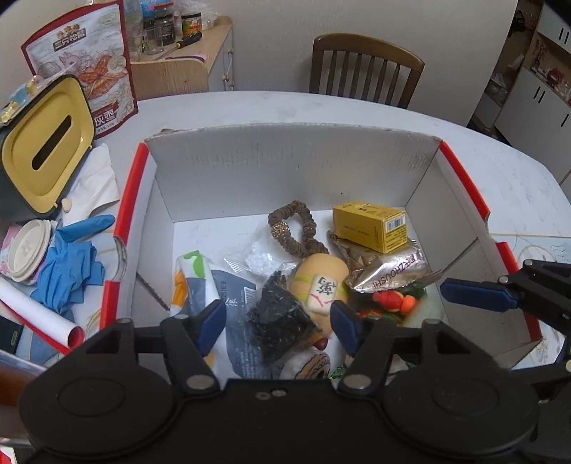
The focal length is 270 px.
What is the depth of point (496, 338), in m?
0.16
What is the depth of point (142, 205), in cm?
16.6
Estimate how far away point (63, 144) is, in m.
0.24
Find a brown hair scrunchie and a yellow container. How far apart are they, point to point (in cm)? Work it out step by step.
Brown hair scrunchie: pixel (310, 245), depth ≈ 21.9 cm
Yellow container: pixel (377, 227), depth ≈ 20.5 cm
Gap across the image ≈ 5.6 cm
Depth gap = 21.9 - 20.5 = 1.4 cm
Distance = sqrt(gap across the image^2 + depth gap^2) = sqrt(5.6^2 + 1.4^2) = 5.8 cm
